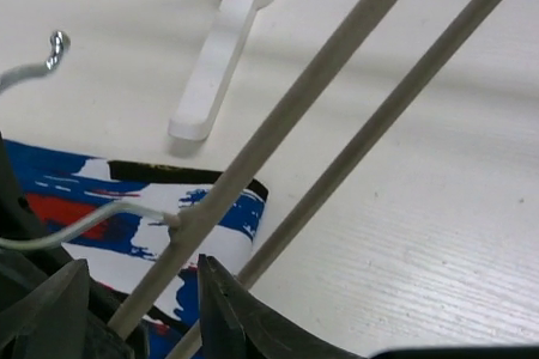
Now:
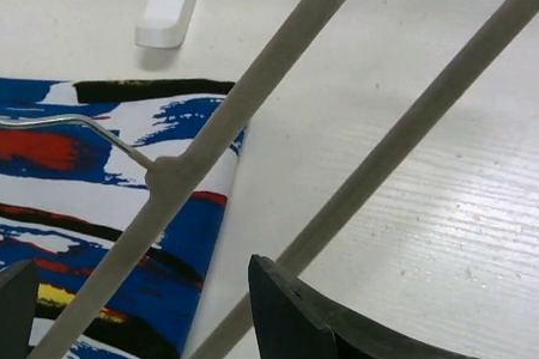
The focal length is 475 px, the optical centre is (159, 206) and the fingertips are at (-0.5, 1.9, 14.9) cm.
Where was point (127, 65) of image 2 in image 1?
[158, 152]
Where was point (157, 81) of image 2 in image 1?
[185, 169]
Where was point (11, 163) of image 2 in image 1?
[44, 226]
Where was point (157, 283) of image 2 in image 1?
[172, 350]
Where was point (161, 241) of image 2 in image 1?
[178, 312]
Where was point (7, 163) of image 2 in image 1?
[41, 226]
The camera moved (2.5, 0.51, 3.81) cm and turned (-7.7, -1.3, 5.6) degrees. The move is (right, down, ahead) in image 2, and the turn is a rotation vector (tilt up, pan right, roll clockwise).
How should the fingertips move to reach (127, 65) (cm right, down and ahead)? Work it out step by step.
Same point in image 1: (158, 152)
Lens distortion: small
With the camera's turn undone = (158, 152) rotated by (7.7, 1.3, -5.6) degrees = (160, 86)
Disparity in x = 160 - 127 = 33 px
Pixels from centre = 160 - 159 = 1 px
Depth = (focal length * move right - pixels from centre * move ahead) / disparity = (475 * 2.5 - 1 * 3.81) / 33 = (1187.5 - 3.81) / 33 = 1183.69 / 33 = 35.9 cm
Right of the camera = (x - centre x) * depth / focal length = (127 - 159) * 35.9 / 475 = -2.4 cm
Down from the camera = (y - centre y) * depth / focal length = (65 - 206) * 35.9 / 475 = -10.7 cm
Offset = (right, down, depth) - fingertips = (-2.4, -10.7, 35.9) - (-0.5, 1.9, 14.9) = (-1.9, -12.6, 21.0) cm
Between the fingers? no
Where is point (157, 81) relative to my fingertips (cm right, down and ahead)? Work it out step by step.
Same point in image 1: (185, 169)
Lens distortion: small
With the camera's turn undone = (185, 169) rotated by (7.7, 1.3, -5.6) degrees = (189, 101)
Disparity in x = 189 - 157 = 32 px
Pixels from centre = 189 - 159 = 30 px
Depth = (focal length * move right - pixels from centre * move ahead) / disparity = (475 * 2.5 - 30 * 3.81) / 32 = (1187.5 - 114.3) / 32 = 1073.2 / 32 = 33.5 cm
Right of the camera = (x - centre x) * depth / focal length = (157 - 159) * 33.5 / 475 = -0.1 cm
Down from the camera = (y - centre y) * depth / focal length = (81 - 206) * 33.5 / 475 = -8.8 cm
Offset = (right, down, depth) - fingertips = (-0.1, -8.8, 33.5) - (-0.5, 1.9, 14.9) = (0.4, -10.7, 18.6) cm
Between the fingers? no
